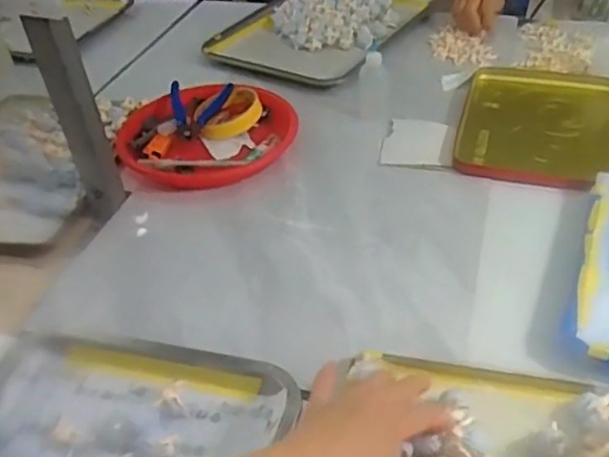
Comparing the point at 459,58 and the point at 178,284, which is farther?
the point at 459,58

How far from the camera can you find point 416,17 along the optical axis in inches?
41.65

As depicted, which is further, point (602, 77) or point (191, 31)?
point (191, 31)

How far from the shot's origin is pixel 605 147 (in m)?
0.792

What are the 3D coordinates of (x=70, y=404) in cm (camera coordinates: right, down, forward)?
(-19.2, 14.4, 53.7)

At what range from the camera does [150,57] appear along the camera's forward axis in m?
1.084

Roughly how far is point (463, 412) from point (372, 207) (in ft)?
0.933

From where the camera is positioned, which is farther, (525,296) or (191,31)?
(191,31)

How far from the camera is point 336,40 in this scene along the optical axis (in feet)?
3.383

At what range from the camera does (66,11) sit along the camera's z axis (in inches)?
45.38

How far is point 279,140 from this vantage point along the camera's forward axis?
32.15 inches

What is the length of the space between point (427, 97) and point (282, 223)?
32.2 centimetres

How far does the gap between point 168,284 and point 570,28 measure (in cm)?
79.2

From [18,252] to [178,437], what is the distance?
0.352m

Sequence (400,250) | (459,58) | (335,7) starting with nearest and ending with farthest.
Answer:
(400,250) < (459,58) < (335,7)

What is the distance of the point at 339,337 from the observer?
57.1 centimetres

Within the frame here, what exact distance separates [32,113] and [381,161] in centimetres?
48.1

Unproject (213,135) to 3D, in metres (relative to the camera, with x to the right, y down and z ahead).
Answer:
(-0.116, -0.118, 0.834)

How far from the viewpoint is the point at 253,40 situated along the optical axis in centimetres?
106.6

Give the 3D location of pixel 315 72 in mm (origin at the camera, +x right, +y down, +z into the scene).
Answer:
(17, -243, 1015)

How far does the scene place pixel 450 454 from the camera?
1.539 ft

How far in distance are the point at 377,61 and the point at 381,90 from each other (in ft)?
0.122

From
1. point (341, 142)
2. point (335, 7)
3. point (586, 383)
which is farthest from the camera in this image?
point (335, 7)
